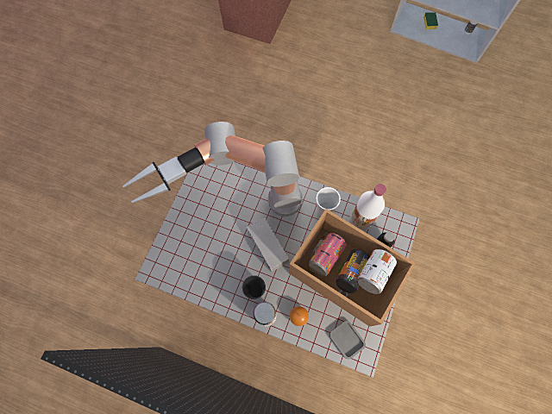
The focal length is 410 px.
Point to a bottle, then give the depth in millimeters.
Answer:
(368, 208), 1174 millimeters

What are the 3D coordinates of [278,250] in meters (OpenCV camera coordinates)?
(0.007, 0.139, 1.295)

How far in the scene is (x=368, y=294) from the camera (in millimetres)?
1297

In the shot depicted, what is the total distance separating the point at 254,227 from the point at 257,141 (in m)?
1.026

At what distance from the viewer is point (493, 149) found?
87.11 inches

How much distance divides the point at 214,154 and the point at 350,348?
2.338ft

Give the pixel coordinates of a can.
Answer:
(352, 271)

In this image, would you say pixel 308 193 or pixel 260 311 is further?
pixel 308 193

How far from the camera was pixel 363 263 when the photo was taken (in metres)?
1.202

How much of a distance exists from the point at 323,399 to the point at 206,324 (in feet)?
2.083

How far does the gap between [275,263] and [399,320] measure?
37.61 inches

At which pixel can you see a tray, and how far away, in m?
[348, 340], 1.255 m

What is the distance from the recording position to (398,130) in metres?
2.260

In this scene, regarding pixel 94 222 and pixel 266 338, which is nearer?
pixel 266 338

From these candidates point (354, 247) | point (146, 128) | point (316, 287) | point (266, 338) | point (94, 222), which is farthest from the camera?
point (146, 128)

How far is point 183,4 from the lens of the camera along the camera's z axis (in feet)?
8.431

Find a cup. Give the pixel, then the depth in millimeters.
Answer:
[327,200], 1378 millimeters

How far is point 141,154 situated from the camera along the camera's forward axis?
88.26 inches

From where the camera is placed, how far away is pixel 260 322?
116.2 centimetres

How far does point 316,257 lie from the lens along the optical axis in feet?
3.946

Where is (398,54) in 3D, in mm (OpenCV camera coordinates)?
(731, -905, 2420)
